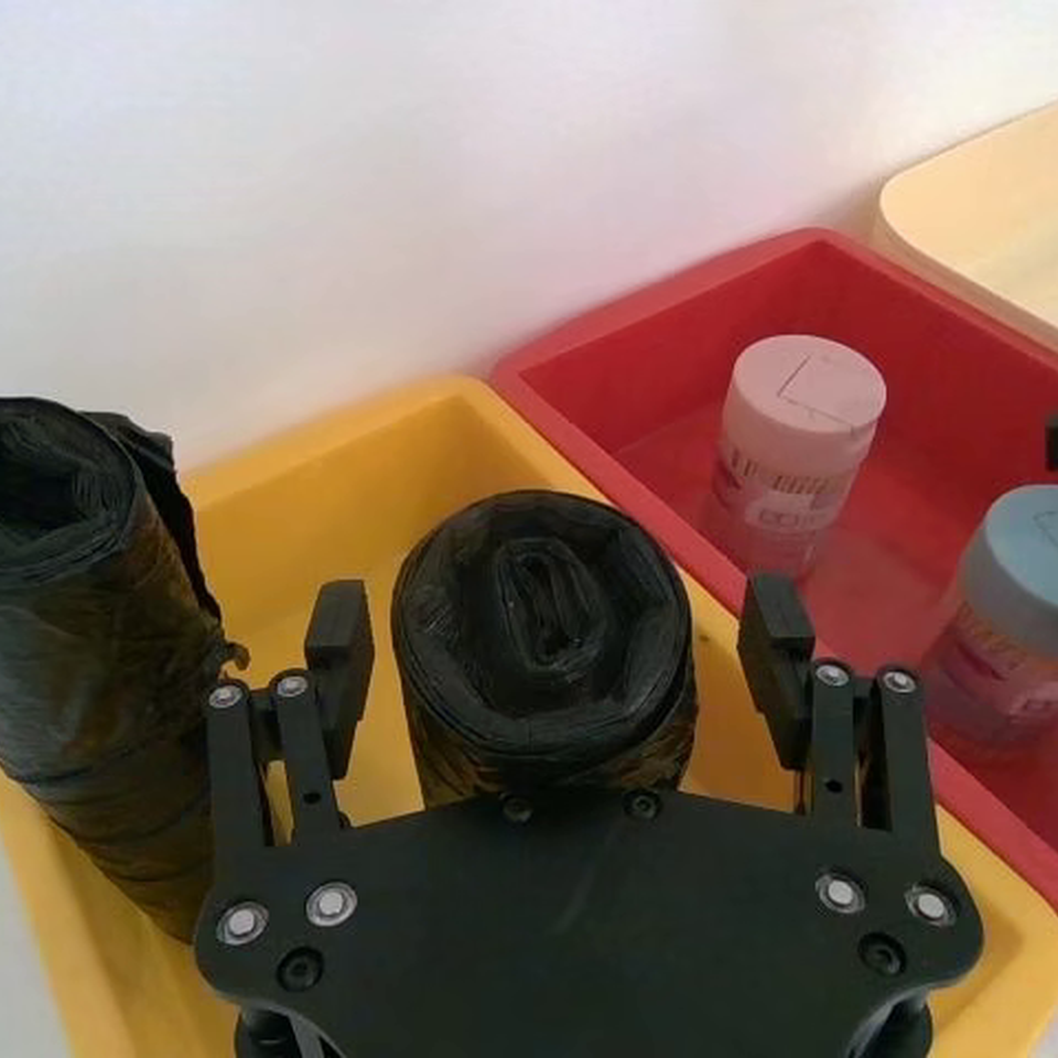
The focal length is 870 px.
For my lab report, what is the width of the garbage bag at 538,664? (Unit: inches)
Probably around 1.9 in.
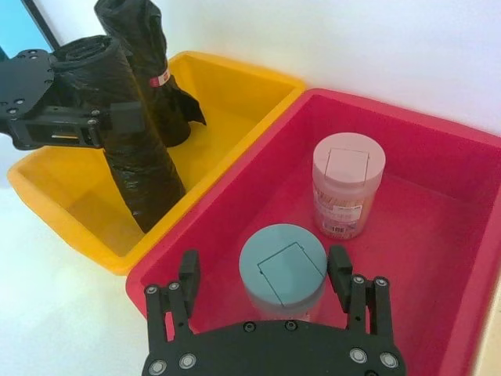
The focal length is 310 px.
For my lab report, what is the width of the pink jar at 347,184? (Unit: inches)
Probably around 1.8 in.
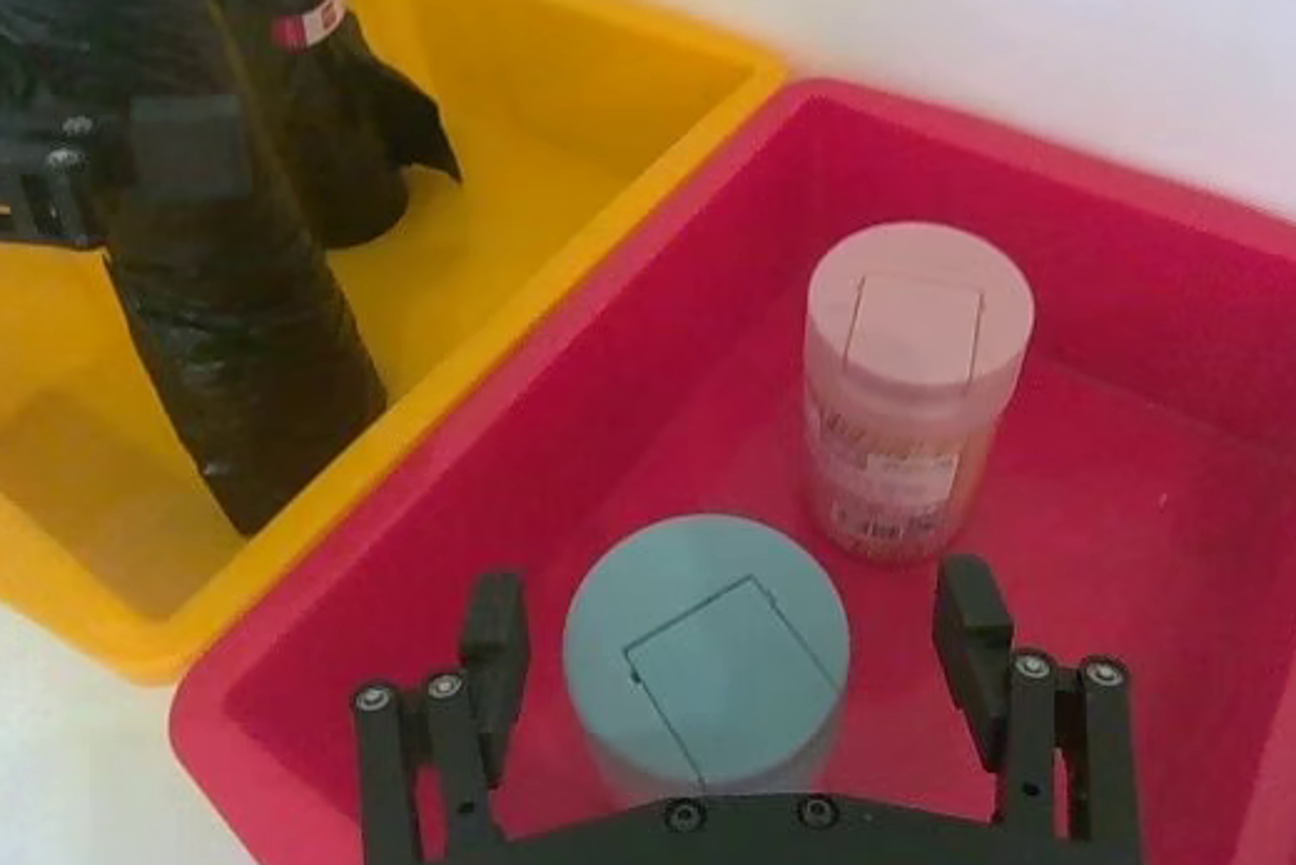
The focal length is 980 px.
For my lab report, what is the width of the pink-lidded jar at 913,387? (Unit: inches)
Probably around 1.8 in.
